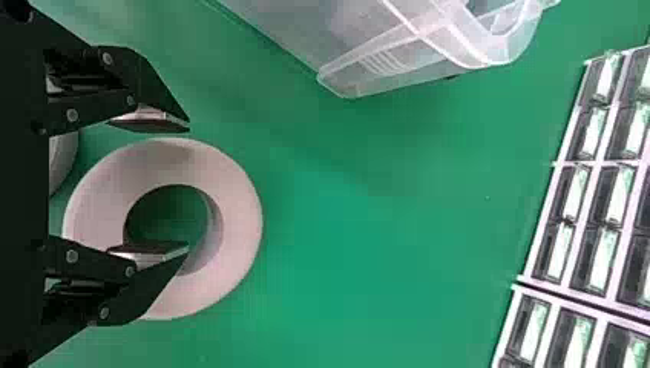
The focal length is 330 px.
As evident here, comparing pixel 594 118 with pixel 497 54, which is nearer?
pixel 497 54

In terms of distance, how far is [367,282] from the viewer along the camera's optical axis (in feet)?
1.00

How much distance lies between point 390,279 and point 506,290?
188 mm

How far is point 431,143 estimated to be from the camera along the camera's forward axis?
0.34 metres

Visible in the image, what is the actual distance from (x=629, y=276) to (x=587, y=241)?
51mm

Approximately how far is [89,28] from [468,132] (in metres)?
0.34

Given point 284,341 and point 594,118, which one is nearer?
point 284,341

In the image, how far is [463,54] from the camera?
0.16 metres

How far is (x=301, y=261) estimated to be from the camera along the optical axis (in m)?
0.27

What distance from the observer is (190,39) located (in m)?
0.23

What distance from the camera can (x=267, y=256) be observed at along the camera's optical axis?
0.26 metres

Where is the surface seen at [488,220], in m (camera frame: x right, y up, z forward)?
(0.188, -0.038, 0.384)

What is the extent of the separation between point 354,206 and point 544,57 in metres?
0.34

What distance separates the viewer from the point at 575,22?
0.46m

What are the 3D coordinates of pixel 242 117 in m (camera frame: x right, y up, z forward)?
(-0.062, 0.052, 0.245)

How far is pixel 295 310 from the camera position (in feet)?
0.89

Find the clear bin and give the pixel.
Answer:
[361,72]

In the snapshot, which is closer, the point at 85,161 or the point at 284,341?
the point at 85,161
